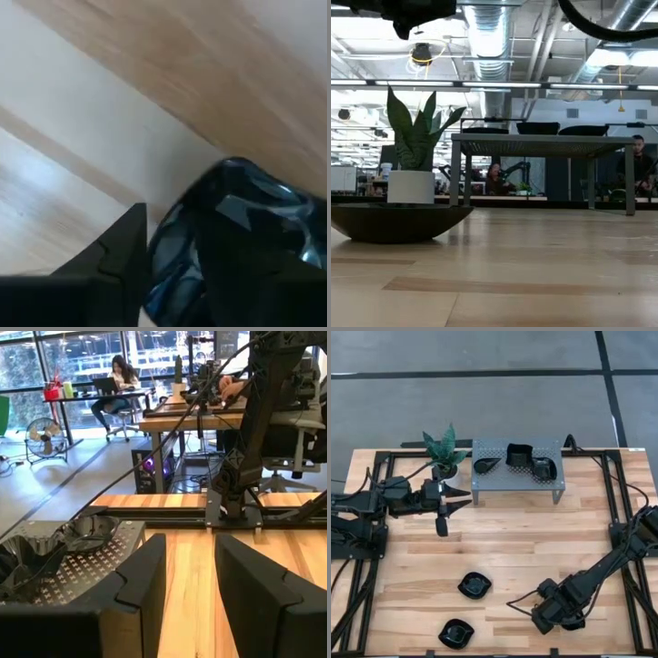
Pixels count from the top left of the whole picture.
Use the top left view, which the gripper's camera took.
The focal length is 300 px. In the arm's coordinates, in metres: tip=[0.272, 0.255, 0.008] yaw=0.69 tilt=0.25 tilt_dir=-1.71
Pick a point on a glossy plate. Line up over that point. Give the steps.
Glossy plate: pixel (265, 231)
Where the gripper would land: (173, 215)
Gap right in the image ≈ 0.033 m
Gap up in the image ≈ -0.001 m
Image right, in the arm's axes = (cos(yaw), sin(yaw)) = (cos(0.69), sin(0.69)) = (0.771, 0.637)
Image up, in the arm's axes = (-sin(yaw), cos(yaw)) = (-0.637, 0.771)
Move = gap right × image right + gap up × image up = 0.033 × (0.771, 0.637) + (-0.001) × (-0.637, 0.771) = (0.026, 0.020) m
Goal = tip + move = (0.272, 0.255) + (0.026, 0.020) = (0.298, 0.275) m
Length of the move = √(0.026² + 0.020²) = 0.033 m
Already lined up (within 0.02 m)? 0.033 ≥ 0.02, so no
